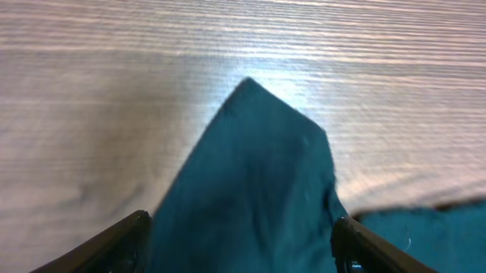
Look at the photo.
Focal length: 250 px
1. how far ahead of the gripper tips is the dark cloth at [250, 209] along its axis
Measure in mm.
70
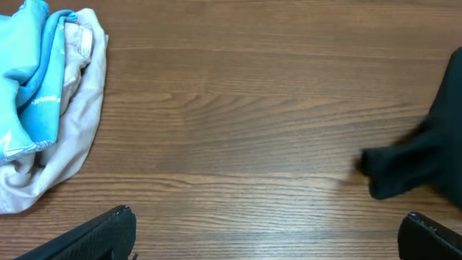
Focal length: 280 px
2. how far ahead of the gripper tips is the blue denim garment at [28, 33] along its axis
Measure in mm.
265
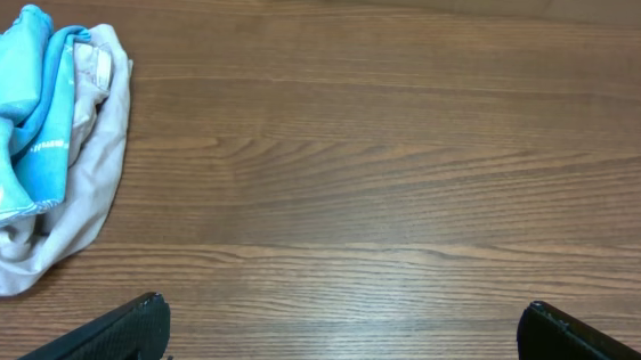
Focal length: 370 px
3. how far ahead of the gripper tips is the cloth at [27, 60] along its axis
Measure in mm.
260
